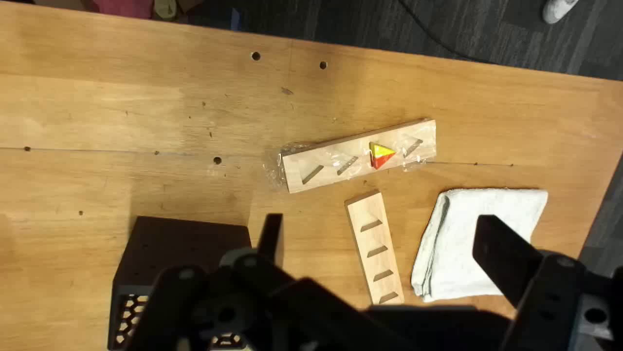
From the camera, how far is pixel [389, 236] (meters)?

I'd estimate 0.536 m.

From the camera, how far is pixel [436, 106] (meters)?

I'd estimate 0.493 m.

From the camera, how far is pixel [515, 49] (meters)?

I'd estimate 1.514 m.

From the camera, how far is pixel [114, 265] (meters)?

I'd estimate 0.452 m.

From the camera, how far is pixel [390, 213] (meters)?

I'd estimate 0.538 m.

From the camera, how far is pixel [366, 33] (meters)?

I'd estimate 1.319 m.

